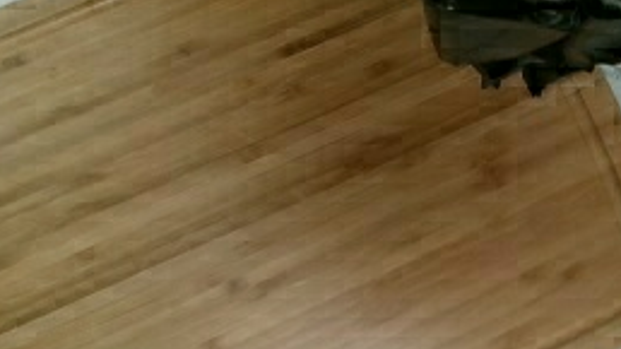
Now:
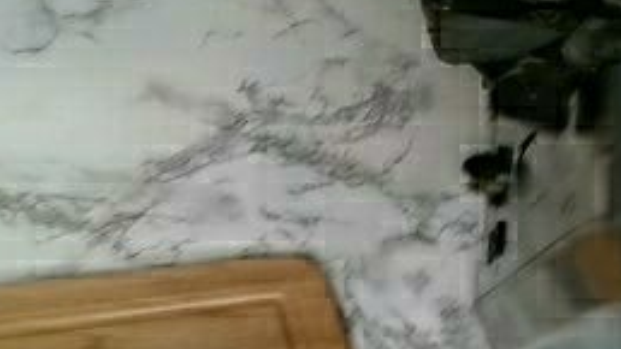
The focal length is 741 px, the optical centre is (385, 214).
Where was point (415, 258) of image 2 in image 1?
out of view
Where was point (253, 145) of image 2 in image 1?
out of view
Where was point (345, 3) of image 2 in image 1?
out of view
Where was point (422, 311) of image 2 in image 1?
out of view
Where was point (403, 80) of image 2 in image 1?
out of view
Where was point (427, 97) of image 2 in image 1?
out of view
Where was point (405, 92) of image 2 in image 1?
out of view
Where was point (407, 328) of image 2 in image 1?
out of view
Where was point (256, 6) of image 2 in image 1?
out of view
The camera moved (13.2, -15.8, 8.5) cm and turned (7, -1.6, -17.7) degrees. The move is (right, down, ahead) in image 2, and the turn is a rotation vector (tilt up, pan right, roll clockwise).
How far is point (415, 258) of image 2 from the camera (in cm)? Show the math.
In image 1: out of view, so can't triangulate
Depth by eye ≈ 37.3 cm
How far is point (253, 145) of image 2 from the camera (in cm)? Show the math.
In image 1: out of view, so can't triangulate
Depth by eye ≈ 38.4 cm
